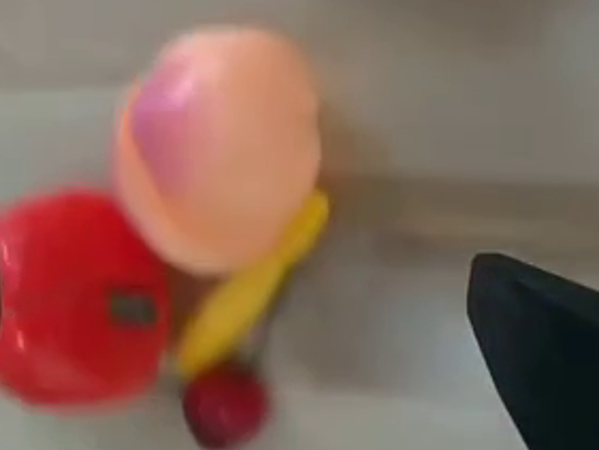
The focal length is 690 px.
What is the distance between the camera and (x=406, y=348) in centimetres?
19.2

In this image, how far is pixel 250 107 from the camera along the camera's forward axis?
0.156m

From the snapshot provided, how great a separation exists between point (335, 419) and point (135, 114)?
3.94 inches

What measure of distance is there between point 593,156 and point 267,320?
0.305 ft

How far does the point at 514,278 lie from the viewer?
4.07 inches

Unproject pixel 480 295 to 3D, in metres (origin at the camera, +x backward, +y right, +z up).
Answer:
(-0.113, 0.027, -0.010)

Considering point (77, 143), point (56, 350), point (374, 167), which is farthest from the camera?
point (77, 143)

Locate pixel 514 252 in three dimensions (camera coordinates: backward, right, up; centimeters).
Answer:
(-18.3, 5.2, -0.6)

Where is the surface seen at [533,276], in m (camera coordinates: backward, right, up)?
(-0.104, 0.032, -0.007)

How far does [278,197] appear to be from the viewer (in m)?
0.166

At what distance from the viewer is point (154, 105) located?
0.525 ft

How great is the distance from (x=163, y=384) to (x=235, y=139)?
0.092 metres

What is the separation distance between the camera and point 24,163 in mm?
217

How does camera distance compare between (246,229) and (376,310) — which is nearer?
(246,229)

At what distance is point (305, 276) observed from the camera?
19.7 cm

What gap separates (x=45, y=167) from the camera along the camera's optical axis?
0.215 metres

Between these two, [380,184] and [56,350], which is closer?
[56,350]

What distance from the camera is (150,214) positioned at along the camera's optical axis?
164 millimetres

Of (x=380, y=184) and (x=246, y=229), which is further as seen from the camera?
(x=380, y=184)

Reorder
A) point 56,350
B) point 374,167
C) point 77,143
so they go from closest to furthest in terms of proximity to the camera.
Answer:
1. point 56,350
2. point 374,167
3. point 77,143

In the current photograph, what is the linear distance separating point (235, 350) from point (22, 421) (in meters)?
0.085

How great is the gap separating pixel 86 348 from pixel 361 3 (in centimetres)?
11.4
